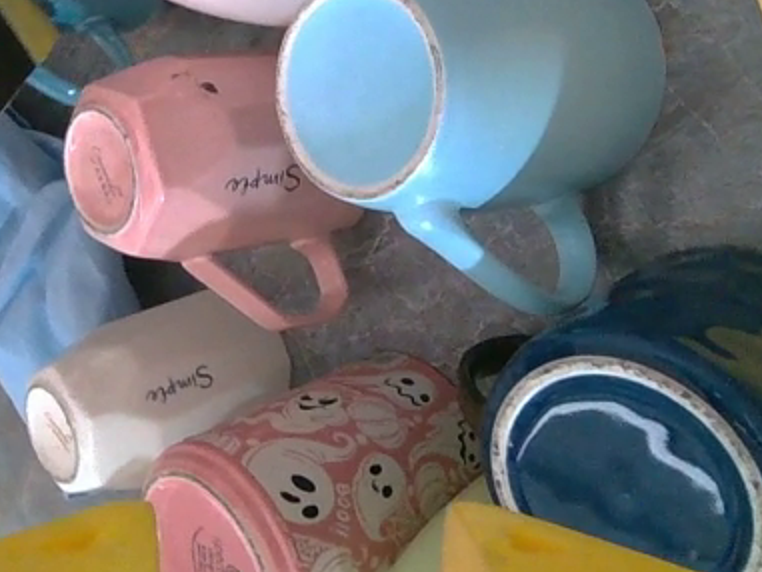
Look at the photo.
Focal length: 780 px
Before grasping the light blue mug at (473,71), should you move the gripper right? yes
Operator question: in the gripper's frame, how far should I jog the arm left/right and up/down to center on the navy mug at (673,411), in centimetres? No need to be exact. right 8 centimetres; down 4 centimetres
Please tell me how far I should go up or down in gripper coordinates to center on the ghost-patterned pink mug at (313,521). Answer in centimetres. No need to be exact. down 12 centimetres
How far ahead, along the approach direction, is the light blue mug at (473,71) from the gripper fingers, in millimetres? around 117 millimetres
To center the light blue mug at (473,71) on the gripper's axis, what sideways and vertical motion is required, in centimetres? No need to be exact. right 4 centimetres; up 3 centimetres
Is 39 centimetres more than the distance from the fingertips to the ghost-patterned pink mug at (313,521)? yes
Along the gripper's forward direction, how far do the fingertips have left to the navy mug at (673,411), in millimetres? around 75 millimetres
